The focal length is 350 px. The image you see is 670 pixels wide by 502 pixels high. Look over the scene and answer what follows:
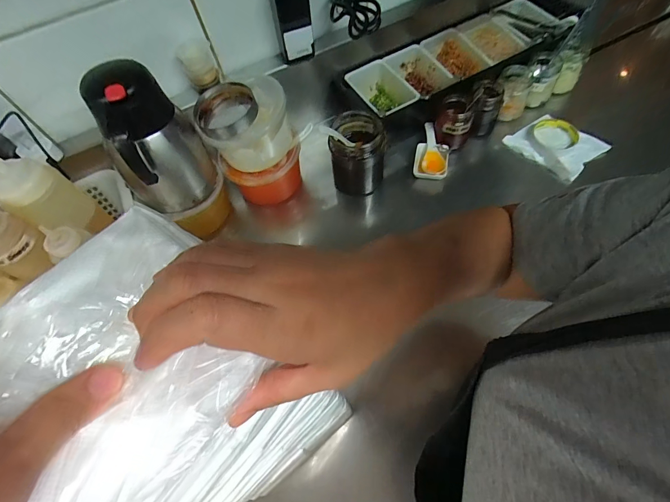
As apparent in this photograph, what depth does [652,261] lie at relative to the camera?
215mm

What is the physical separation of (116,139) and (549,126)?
0.740 m

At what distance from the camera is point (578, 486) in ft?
0.593

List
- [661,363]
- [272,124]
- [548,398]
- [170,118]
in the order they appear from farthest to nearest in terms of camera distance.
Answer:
[272,124]
[170,118]
[548,398]
[661,363]

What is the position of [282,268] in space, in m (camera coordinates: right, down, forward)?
(-0.027, 0.009, 0.180)

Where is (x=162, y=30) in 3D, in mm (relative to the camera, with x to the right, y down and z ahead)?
(-262, -336, 538)

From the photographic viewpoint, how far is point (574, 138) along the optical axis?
673mm

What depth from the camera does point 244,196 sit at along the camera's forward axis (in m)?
0.676

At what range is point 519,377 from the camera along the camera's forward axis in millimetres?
252

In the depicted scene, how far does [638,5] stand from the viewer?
0.713 meters

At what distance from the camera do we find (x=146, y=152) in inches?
19.41

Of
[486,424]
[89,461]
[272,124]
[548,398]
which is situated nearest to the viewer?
[89,461]

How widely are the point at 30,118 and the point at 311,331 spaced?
651mm

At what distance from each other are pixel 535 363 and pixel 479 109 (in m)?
0.543

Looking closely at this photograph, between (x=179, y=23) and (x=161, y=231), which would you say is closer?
(x=161, y=231)

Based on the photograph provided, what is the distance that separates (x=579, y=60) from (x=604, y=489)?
0.778m

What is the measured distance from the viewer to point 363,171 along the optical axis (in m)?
0.626

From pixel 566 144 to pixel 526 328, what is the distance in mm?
592

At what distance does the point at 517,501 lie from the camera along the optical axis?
204 millimetres

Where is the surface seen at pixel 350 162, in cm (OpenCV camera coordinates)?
(2.6, -15.1, 60.1)

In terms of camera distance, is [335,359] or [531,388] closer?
[335,359]

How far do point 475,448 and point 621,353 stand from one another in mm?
122

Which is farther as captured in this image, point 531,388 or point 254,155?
point 254,155
